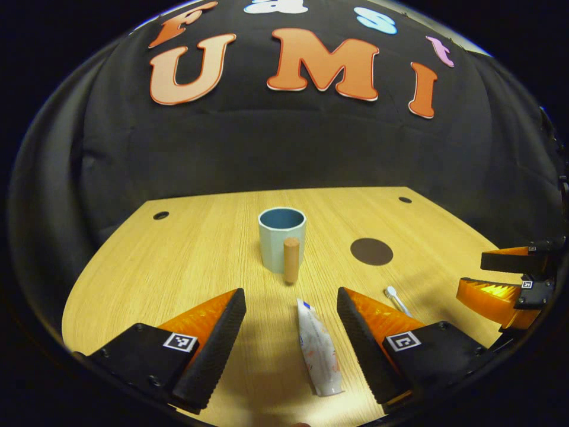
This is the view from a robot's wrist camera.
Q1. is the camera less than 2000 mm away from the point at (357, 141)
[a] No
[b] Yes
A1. b

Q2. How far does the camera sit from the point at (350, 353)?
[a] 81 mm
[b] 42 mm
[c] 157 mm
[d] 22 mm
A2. c

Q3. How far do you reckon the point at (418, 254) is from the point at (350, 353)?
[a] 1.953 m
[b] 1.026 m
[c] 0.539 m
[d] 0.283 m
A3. d

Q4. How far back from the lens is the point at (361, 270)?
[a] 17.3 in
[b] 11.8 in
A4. b

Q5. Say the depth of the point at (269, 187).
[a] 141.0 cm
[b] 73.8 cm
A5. b

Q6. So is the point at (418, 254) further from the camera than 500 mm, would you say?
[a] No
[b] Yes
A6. a

